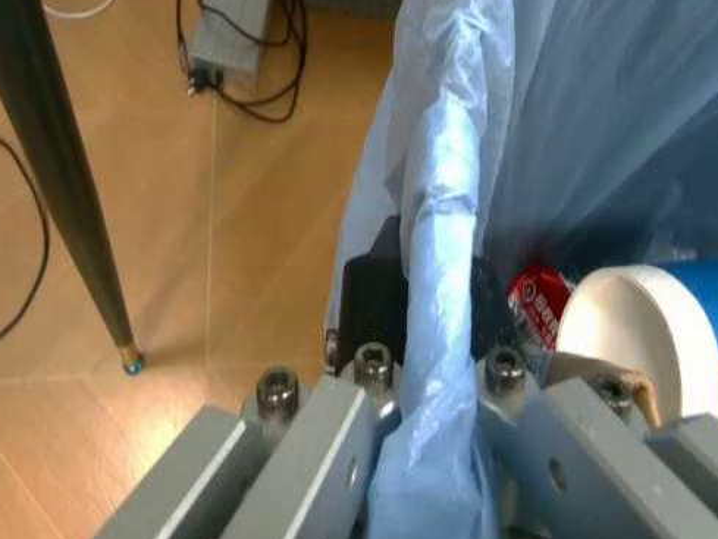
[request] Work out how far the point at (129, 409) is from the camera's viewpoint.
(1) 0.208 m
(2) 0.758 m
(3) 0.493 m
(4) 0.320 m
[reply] 2
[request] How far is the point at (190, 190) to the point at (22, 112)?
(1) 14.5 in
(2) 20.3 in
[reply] 2
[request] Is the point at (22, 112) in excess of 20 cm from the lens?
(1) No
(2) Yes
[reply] 2
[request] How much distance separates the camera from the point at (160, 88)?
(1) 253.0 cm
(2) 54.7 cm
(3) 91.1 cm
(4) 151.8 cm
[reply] 3
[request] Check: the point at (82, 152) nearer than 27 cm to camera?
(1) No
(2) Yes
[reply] 1
